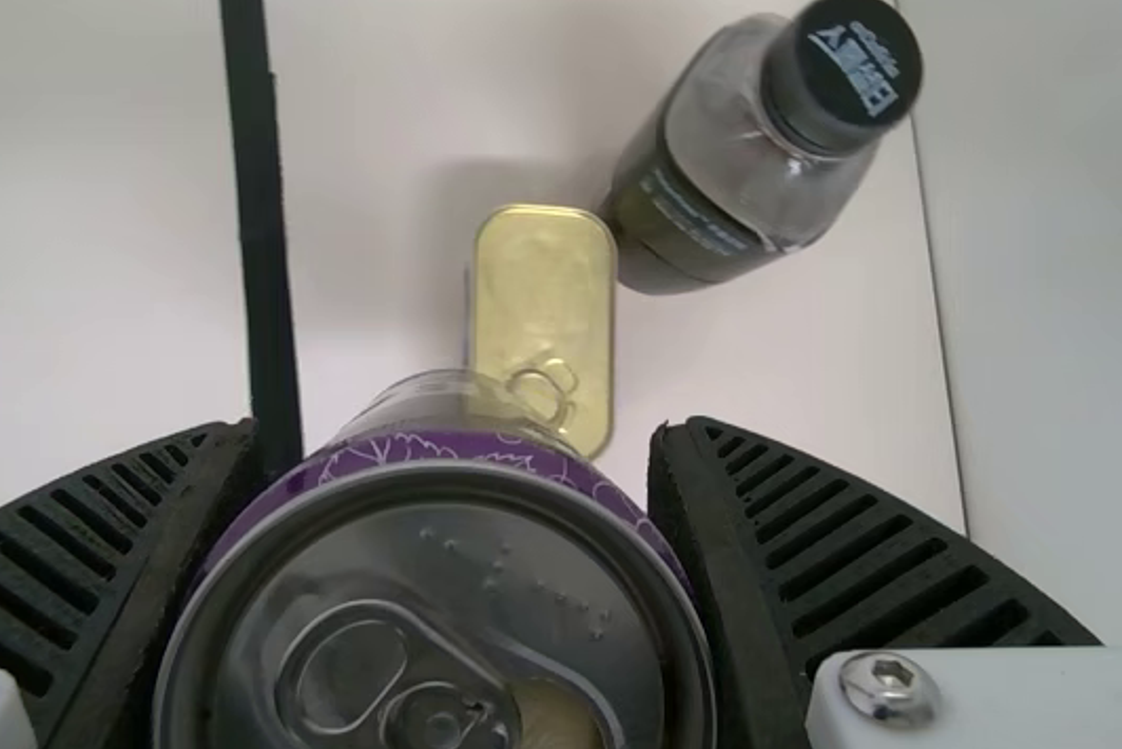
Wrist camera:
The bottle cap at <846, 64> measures 4.1 cm across.
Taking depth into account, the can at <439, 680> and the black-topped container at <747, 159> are 20.3 cm apart.
